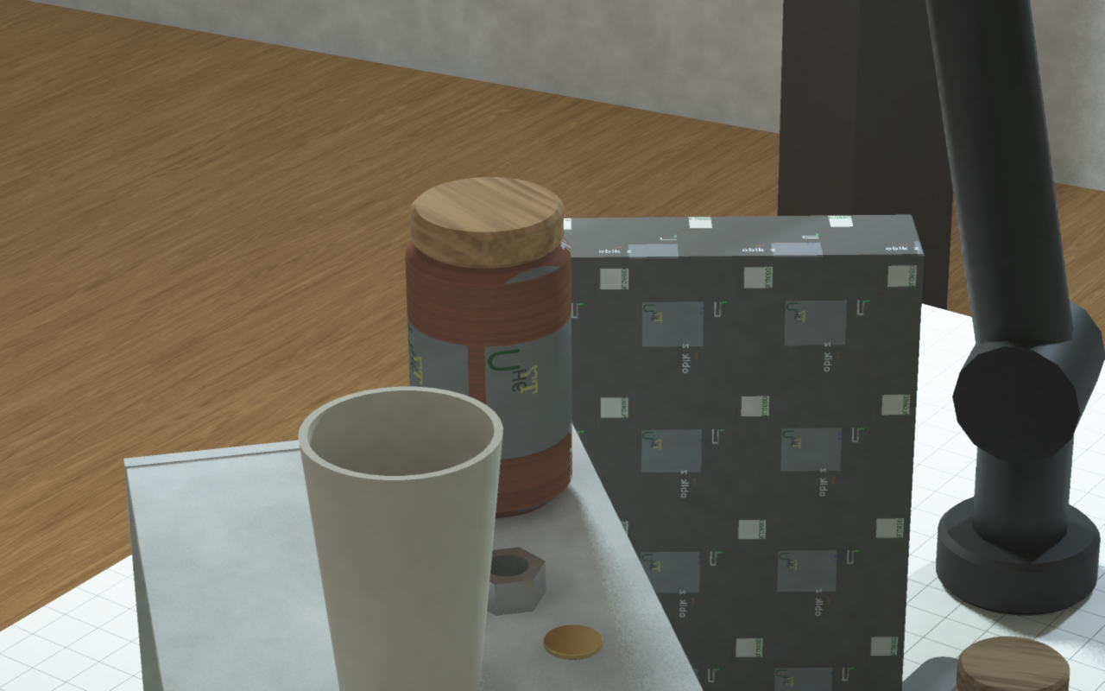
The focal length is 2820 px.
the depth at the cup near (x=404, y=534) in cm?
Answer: 94 centimetres
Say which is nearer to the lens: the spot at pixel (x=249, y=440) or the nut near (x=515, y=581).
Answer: the nut near (x=515, y=581)
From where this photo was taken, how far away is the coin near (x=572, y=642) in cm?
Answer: 104 centimetres
